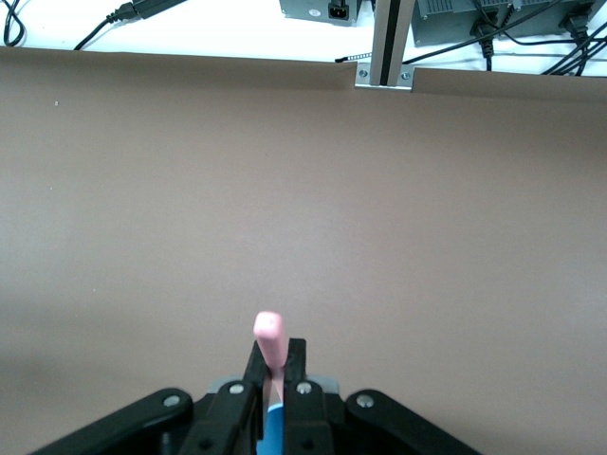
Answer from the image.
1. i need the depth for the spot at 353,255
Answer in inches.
18.4
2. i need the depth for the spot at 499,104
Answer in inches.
19.4
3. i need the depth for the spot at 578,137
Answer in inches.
18.5
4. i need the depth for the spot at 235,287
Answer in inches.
18.7
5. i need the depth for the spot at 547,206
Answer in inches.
17.9
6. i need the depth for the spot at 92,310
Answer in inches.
19.3
